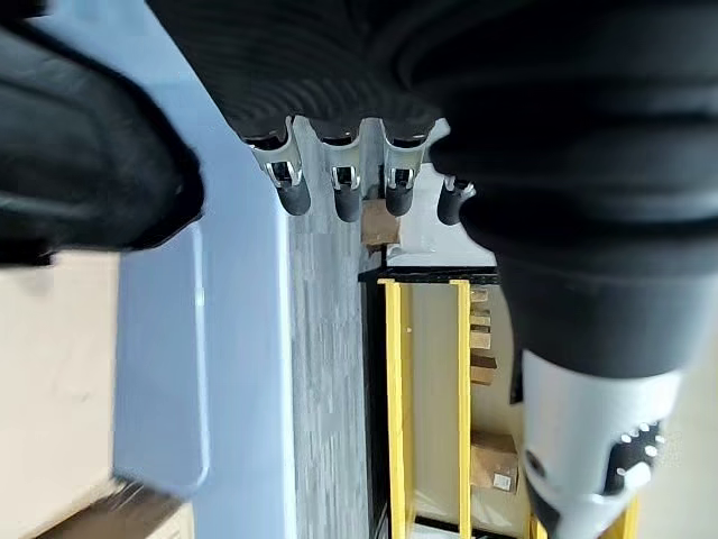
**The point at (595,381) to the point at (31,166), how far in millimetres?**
223

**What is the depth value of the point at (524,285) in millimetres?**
64

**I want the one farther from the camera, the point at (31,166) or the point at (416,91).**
point at (31,166)

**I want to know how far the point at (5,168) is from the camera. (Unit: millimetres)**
147

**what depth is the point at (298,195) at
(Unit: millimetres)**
152

